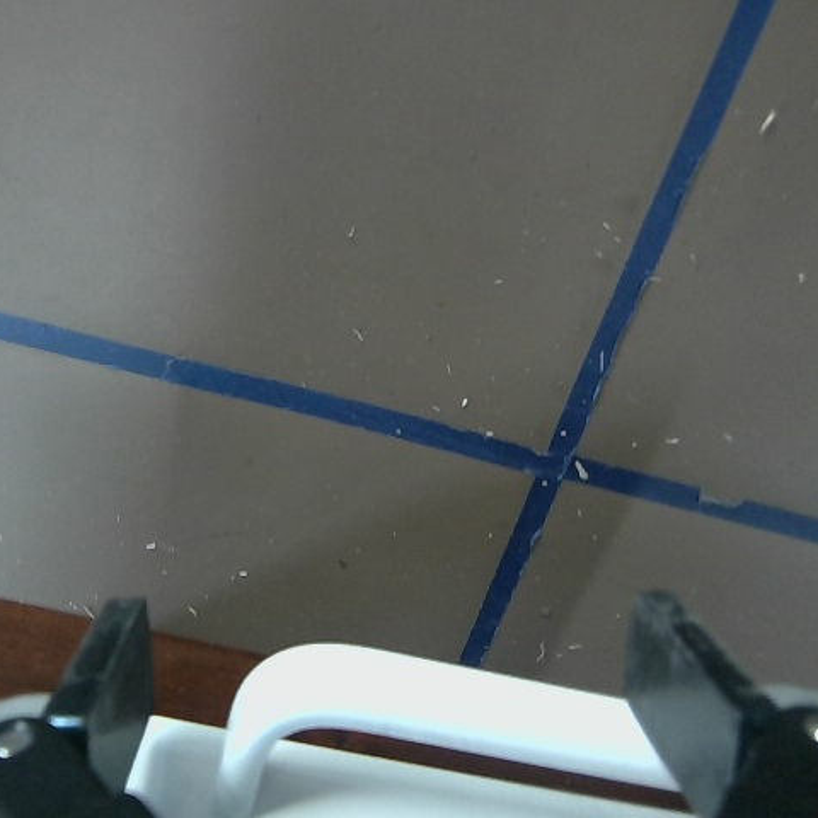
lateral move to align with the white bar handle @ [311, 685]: left by 1.6 cm
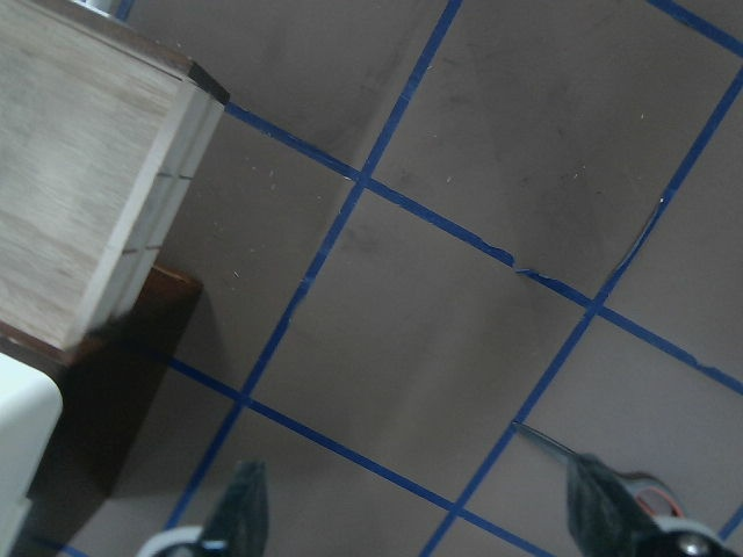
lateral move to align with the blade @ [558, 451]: right by 16.1 cm
